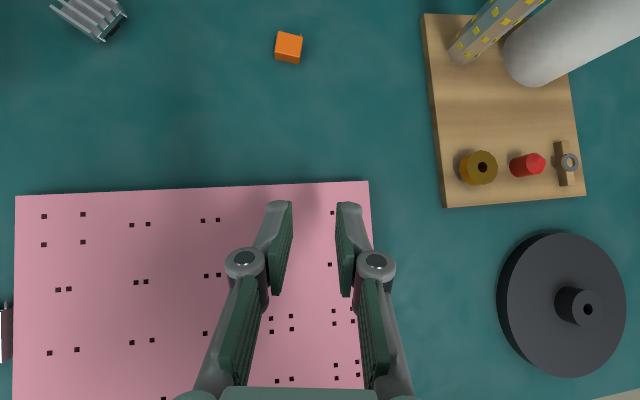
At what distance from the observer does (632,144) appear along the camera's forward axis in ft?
0.864

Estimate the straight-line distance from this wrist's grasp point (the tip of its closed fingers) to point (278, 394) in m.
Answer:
0.084

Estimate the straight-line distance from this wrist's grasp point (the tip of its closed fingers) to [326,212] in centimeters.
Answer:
6.4

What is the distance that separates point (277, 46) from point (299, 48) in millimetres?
17

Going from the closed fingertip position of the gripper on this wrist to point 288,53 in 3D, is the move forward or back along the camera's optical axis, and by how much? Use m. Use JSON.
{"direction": "forward", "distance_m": 0.070}

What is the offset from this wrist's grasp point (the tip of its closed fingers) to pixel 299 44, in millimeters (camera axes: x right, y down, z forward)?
(-13, -140, 72)

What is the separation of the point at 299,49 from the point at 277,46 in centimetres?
1.7

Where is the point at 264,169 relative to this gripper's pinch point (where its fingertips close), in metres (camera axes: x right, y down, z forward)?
(-0.040, -0.042, 0.070)

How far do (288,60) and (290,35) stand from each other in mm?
18

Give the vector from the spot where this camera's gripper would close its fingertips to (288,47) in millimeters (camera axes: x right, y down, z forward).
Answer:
(-21, -137, 71)

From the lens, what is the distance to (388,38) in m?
0.231

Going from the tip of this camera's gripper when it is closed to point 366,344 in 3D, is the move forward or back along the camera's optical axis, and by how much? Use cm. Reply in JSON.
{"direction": "back", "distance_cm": 5.4}

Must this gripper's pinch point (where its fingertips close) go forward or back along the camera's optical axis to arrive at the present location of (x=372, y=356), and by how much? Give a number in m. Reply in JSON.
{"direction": "back", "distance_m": 0.063}

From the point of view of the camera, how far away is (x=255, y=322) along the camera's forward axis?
0.094 meters

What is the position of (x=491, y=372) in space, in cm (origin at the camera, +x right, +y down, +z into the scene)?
(14.3, 14.4, 22.1)

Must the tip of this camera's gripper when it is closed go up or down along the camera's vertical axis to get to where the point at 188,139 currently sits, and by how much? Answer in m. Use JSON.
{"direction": "up", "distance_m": 0.064}

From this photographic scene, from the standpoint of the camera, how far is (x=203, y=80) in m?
0.204

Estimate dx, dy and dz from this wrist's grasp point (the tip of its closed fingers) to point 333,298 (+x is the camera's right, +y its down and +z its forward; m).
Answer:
(0.013, 0.054, 0.059)

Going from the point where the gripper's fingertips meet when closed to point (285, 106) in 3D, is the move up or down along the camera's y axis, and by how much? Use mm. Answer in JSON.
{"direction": "up", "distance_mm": 93}

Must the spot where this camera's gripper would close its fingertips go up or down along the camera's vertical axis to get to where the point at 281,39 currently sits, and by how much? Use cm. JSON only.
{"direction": "up", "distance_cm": 14.3}
